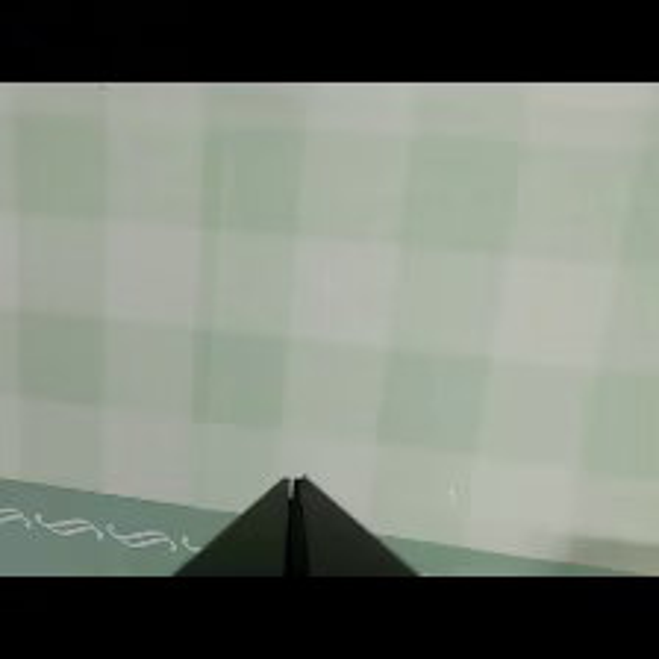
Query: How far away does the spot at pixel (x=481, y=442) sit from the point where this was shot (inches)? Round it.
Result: Roughly 11 inches from the viewpoint.
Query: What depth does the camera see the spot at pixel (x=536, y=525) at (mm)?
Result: 287 millimeters or so.
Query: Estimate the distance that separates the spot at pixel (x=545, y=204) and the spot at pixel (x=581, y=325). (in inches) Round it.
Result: Close to 2 inches.
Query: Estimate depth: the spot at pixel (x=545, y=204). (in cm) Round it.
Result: Around 26 centimeters.
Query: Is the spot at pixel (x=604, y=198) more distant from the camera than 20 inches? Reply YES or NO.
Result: NO
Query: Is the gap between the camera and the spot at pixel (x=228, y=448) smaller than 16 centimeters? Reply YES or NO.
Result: NO
